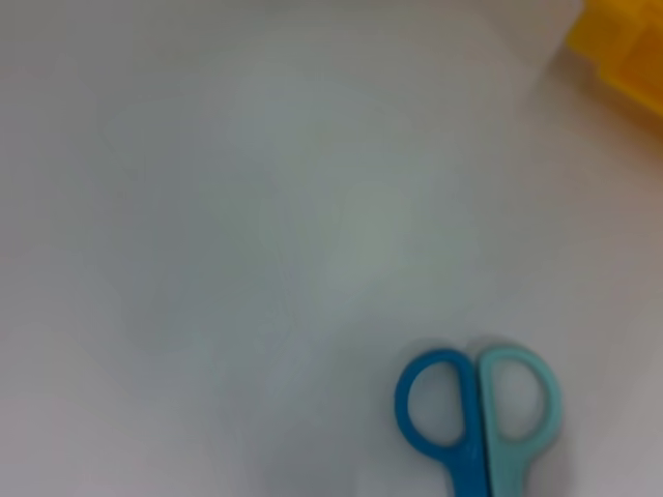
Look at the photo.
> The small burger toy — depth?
not visible
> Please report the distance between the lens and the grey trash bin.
not in the image
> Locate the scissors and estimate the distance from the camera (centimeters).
(477, 415), 20.0 centimetres
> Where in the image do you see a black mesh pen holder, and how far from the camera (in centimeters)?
not in the image
